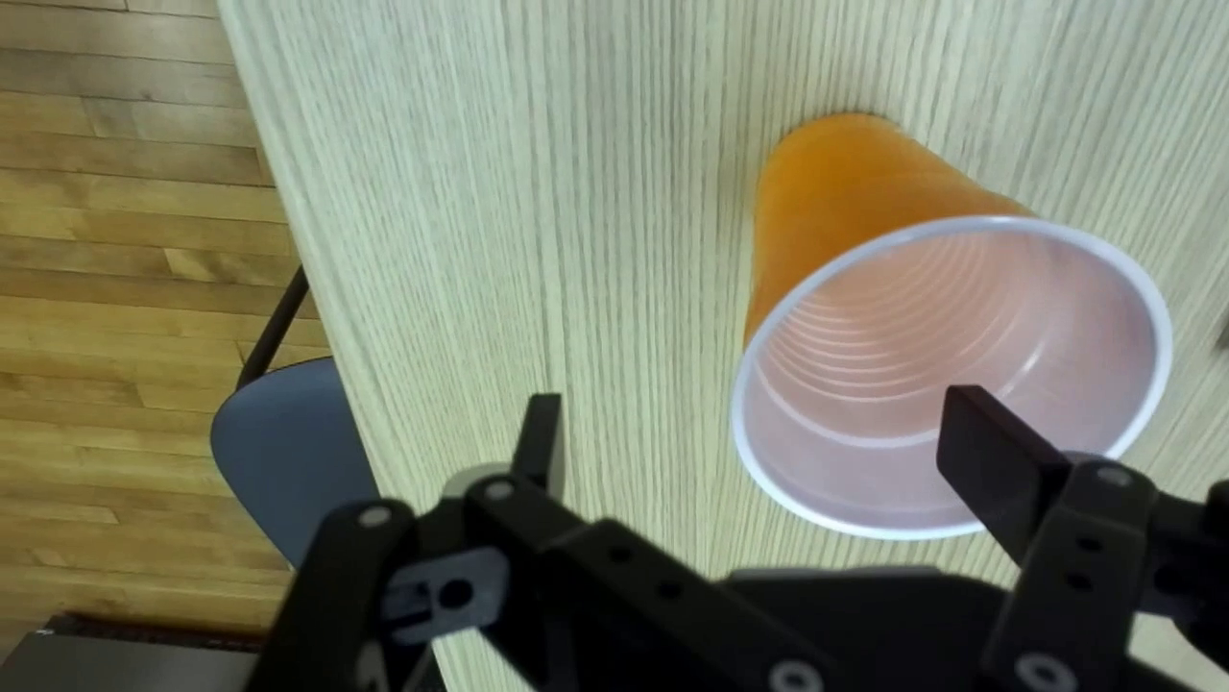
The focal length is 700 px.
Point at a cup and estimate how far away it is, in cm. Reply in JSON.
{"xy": [927, 291], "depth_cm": 21.7}
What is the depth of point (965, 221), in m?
0.132
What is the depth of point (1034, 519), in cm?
12.7
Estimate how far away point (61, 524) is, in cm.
158.1
